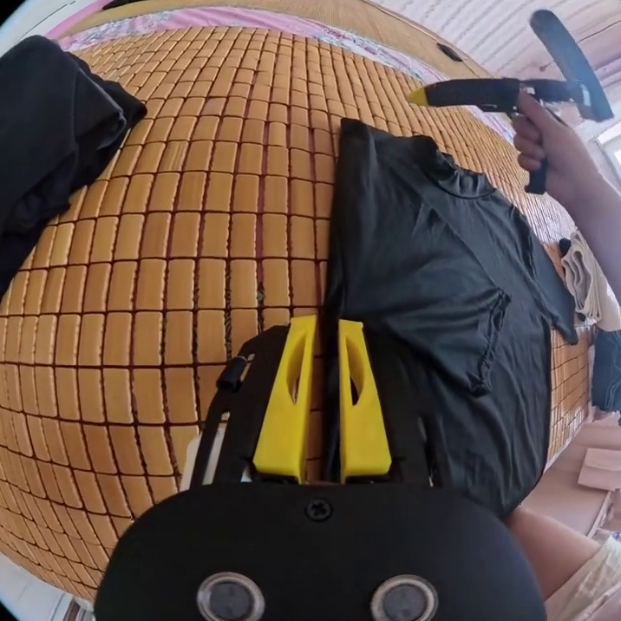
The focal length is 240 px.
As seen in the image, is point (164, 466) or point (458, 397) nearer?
point (164, 466)

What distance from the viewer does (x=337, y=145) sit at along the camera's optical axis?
26.3 cm

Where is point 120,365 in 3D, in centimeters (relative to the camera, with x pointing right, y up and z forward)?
(-15.3, -4.3, 15.9)

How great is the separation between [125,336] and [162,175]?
15.4 cm

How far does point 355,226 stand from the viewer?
0.24 meters

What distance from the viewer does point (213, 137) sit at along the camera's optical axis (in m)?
0.22

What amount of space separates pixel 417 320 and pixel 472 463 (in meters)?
0.23

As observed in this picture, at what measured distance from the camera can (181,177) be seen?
0.20 m

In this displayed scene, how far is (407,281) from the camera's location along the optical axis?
10.19 inches

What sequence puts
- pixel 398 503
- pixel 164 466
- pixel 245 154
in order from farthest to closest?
pixel 245 154 > pixel 164 466 > pixel 398 503

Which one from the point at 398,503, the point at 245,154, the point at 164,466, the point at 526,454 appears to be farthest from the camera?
the point at 526,454

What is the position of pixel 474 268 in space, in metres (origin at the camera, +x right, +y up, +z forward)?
(0.244, 0.065, 0.308)

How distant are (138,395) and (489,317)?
42.8cm

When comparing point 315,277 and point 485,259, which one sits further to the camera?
point 485,259

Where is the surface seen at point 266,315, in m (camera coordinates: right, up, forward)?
(-0.037, -0.004, 0.205)

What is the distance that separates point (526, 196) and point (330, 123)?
61.7 cm

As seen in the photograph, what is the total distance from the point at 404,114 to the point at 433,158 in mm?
147

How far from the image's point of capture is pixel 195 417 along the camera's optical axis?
0.557 feet

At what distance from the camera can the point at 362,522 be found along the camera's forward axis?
4.0cm

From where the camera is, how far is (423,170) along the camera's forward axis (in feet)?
0.99

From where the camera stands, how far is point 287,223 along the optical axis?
0.739ft

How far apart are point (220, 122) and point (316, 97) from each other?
6.07 inches
